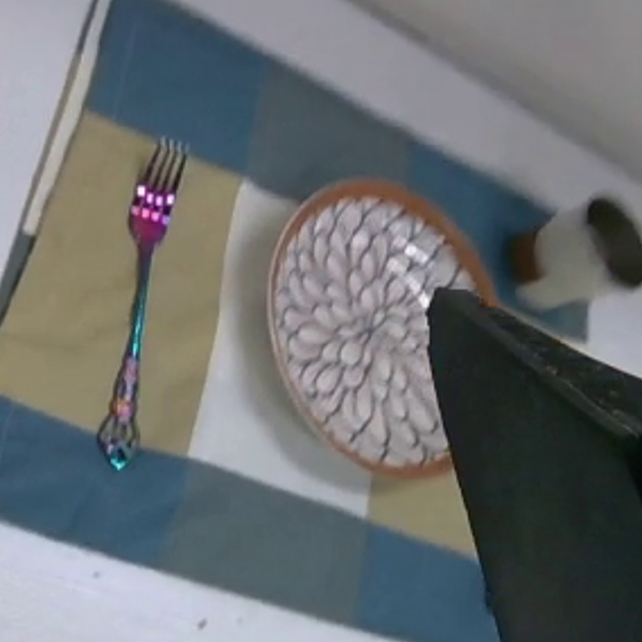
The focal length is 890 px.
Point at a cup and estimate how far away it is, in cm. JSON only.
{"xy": [584, 254], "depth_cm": 66.0}
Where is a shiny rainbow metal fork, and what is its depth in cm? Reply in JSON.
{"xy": [152, 204], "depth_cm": 56.6}
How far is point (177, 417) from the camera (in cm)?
52.2
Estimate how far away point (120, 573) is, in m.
0.485
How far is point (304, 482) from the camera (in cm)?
55.3
